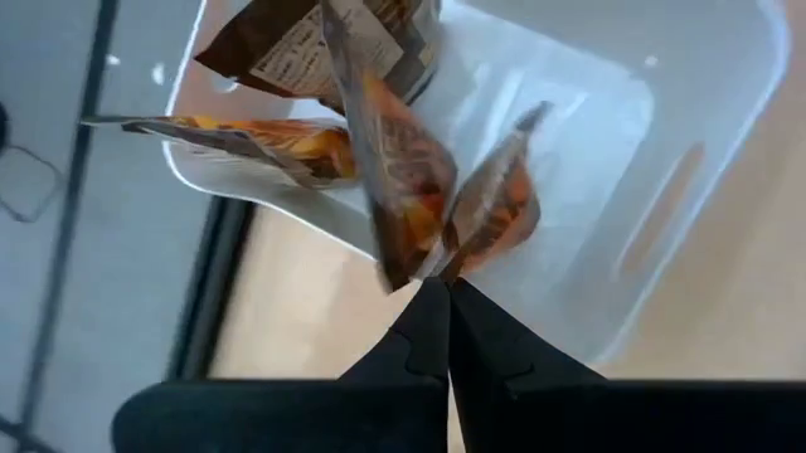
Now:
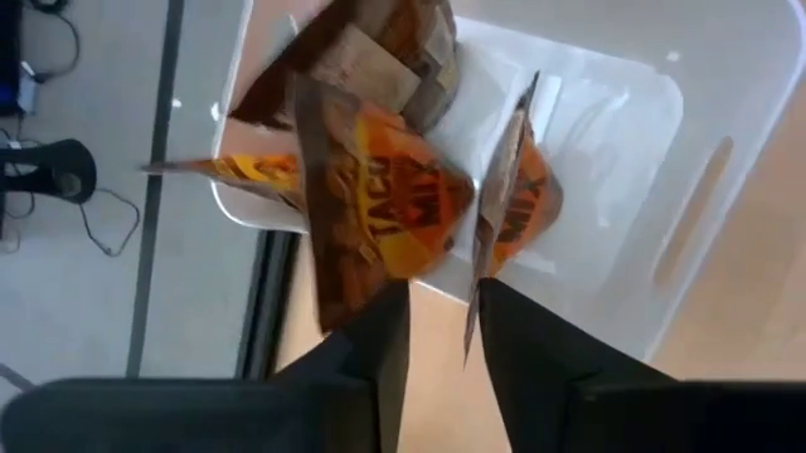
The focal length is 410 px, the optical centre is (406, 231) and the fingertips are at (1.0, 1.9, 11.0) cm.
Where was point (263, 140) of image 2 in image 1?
[223, 103]
